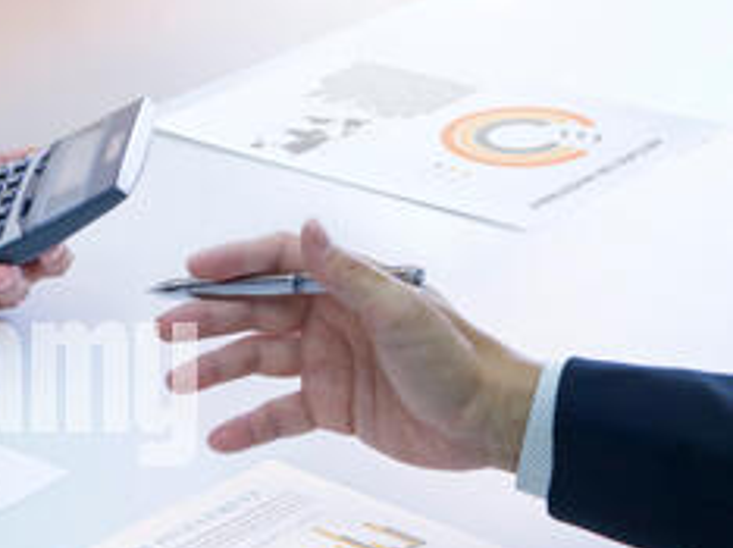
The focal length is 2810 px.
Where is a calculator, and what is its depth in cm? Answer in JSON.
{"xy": [14, 211], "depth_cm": 155.8}
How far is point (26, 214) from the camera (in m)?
1.55
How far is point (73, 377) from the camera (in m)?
1.53
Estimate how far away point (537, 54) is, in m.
1.93
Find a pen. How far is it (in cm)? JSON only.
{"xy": [270, 286], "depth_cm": 146.8}
